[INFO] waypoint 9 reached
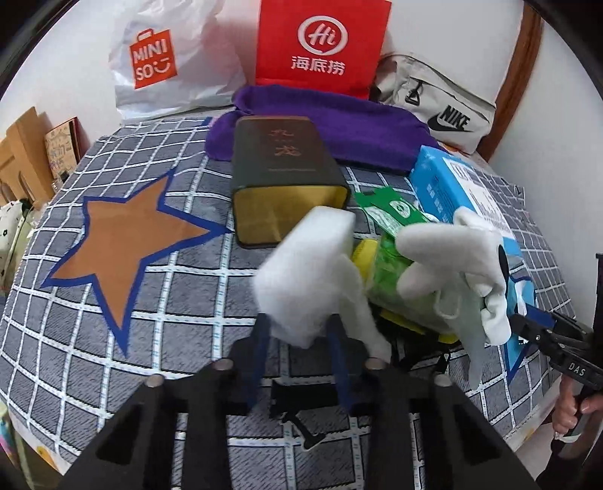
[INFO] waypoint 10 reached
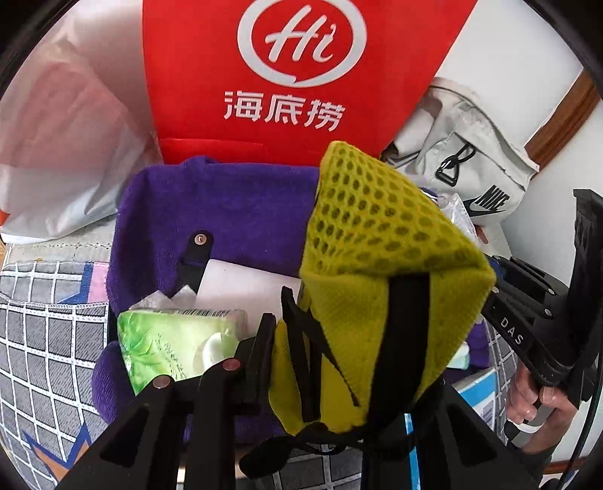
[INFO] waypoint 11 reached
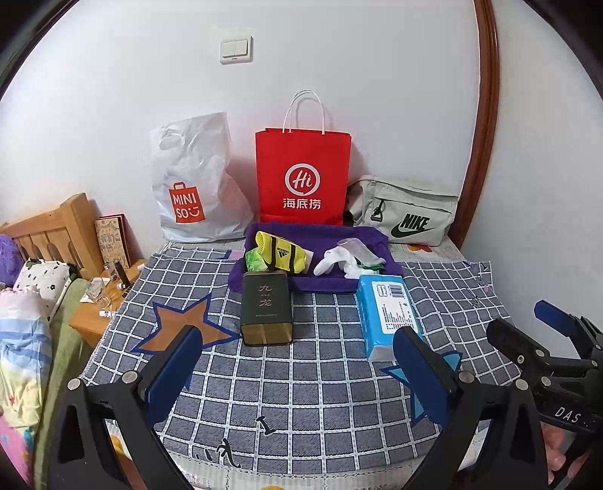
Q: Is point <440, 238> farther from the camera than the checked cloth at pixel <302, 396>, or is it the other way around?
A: Point <440, 238>
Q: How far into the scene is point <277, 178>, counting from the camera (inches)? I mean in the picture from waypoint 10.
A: ~7.8 inches
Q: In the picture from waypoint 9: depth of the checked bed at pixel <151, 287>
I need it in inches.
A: ~5.8 inches
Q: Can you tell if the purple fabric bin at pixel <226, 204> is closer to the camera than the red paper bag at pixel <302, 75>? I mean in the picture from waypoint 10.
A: No
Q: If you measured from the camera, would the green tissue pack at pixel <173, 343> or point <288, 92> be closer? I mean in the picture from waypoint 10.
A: The green tissue pack at pixel <173, 343>
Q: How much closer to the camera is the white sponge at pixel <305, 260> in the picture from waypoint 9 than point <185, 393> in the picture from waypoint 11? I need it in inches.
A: 6.7 inches
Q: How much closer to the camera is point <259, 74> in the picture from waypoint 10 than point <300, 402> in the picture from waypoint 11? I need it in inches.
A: 6.5 inches
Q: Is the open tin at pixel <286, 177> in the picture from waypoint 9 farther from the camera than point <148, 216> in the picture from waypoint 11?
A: No
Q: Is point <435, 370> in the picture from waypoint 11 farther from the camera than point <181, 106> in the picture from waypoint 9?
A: No
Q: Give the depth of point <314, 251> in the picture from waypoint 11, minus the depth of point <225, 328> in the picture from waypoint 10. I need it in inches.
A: 18.5 inches
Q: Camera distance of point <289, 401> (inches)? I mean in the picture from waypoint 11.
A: ~11.3 inches
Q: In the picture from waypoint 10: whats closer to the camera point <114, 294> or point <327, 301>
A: Point <327, 301>
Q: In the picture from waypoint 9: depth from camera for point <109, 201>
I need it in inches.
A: ~7.3 inches
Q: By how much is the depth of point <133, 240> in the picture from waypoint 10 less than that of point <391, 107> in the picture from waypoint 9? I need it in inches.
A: 8.5 inches
